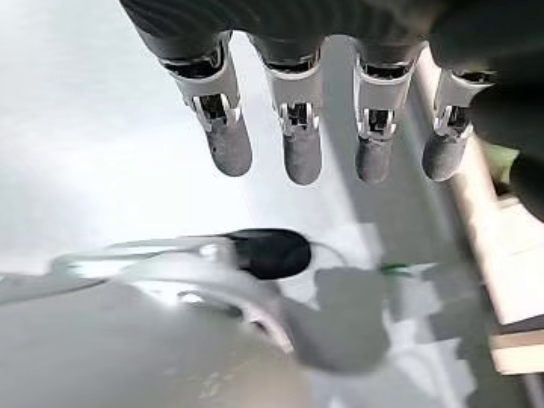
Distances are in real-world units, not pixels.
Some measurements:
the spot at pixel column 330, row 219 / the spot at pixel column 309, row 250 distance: 7.5 cm
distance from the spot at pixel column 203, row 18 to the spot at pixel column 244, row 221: 59.1 cm
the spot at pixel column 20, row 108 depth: 71.2 cm
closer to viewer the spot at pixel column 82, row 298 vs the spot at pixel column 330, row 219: the spot at pixel column 82, row 298
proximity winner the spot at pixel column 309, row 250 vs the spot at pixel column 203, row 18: the spot at pixel column 203, row 18
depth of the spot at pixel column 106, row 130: 70.3 cm
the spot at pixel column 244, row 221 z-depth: 67.8 cm
